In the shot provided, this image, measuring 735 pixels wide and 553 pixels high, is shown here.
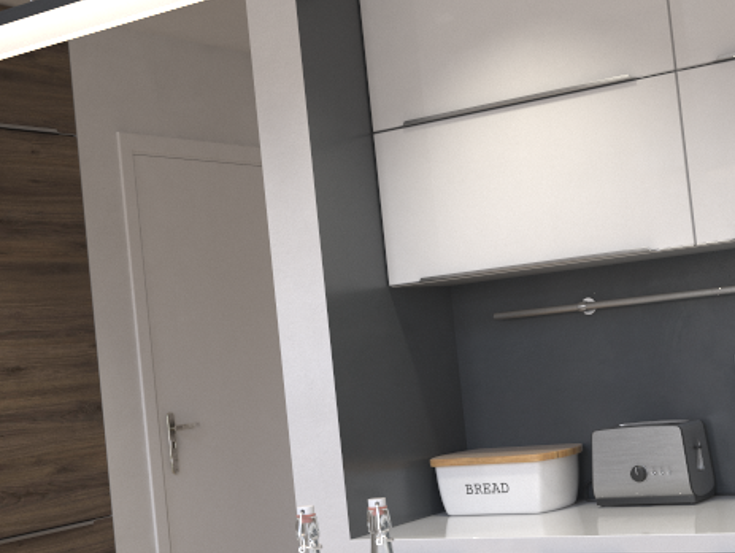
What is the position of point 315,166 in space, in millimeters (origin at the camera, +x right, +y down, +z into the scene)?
(-126, -267, 3407)

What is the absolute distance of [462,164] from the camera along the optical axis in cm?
349

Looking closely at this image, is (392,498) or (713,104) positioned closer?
(713,104)

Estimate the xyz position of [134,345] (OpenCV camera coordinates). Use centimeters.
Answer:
(-79, 23, 477)

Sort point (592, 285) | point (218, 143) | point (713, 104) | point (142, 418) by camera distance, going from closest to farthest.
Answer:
point (713, 104)
point (592, 285)
point (142, 418)
point (218, 143)

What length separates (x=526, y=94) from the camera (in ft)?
11.1

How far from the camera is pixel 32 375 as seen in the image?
4.37 m

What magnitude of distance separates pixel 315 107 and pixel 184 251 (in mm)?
1712

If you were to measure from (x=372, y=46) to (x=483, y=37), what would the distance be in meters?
0.33

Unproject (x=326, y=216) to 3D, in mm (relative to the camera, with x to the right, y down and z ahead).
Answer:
(-100, -145, 3421)

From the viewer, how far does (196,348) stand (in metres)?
5.02

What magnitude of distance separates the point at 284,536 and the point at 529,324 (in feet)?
6.36

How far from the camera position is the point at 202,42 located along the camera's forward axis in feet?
17.2

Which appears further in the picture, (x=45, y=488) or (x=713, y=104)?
(x=45, y=488)

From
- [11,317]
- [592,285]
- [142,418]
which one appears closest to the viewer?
[592,285]

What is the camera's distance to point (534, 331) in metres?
3.74

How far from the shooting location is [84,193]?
15.3 ft

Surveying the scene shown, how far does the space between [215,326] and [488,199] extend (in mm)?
1914

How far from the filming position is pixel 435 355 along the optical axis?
377 centimetres

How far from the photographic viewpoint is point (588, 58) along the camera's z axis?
330 cm

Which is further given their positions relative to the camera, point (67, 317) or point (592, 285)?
point (67, 317)

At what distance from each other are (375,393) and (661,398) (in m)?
0.72

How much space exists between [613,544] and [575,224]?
0.77 meters
